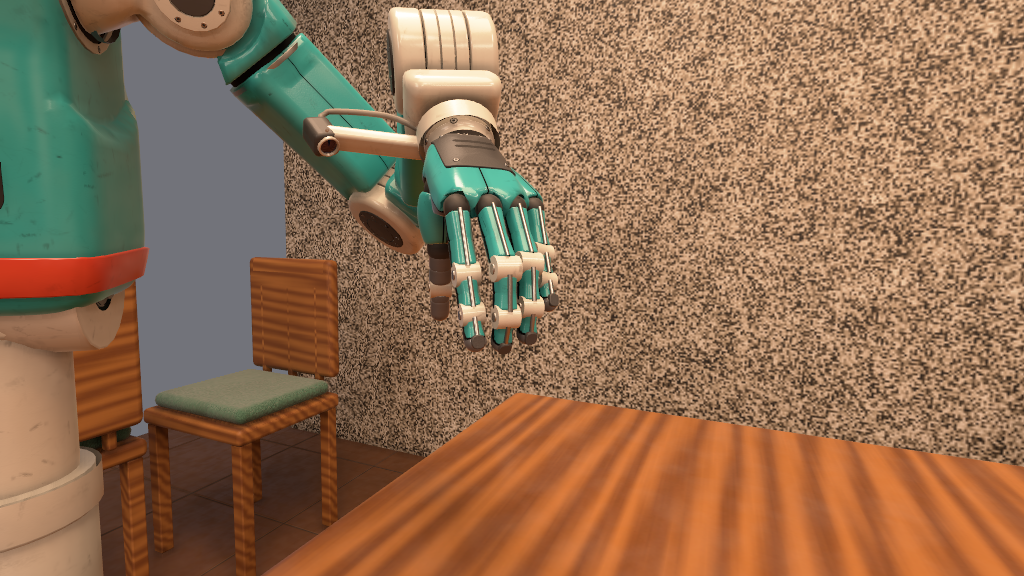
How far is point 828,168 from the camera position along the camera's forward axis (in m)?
1.61

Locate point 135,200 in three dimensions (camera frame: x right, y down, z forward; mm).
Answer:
(-314, -73, 410)

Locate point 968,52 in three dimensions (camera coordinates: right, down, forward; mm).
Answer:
(1345, -694, 1450)

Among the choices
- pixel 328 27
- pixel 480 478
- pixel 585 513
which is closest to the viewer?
pixel 585 513

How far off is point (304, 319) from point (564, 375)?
1.02 m

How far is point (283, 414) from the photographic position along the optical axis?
1.53m

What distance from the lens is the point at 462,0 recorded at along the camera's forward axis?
2.07m

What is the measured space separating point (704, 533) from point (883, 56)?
5.682ft

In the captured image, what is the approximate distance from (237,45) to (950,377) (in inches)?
78.84

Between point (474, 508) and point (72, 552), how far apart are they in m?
0.32

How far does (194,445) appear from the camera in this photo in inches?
95.23

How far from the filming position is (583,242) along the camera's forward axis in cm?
195.0

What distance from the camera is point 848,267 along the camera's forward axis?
5.280 ft

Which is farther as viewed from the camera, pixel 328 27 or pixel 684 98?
pixel 328 27

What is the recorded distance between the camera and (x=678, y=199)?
1.80 m

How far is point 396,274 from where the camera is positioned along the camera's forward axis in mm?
2315

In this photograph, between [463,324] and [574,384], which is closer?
[463,324]

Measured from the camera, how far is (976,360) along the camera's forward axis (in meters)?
1.50

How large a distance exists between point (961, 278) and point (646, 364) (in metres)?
0.99

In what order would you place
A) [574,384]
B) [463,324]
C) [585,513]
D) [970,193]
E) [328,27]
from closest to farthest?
[463,324], [585,513], [970,193], [574,384], [328,27]

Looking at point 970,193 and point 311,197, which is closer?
point 970,193

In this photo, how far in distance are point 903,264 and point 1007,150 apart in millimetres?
405

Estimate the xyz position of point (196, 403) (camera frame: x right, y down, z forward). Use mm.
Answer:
(-953, 349, 1487)
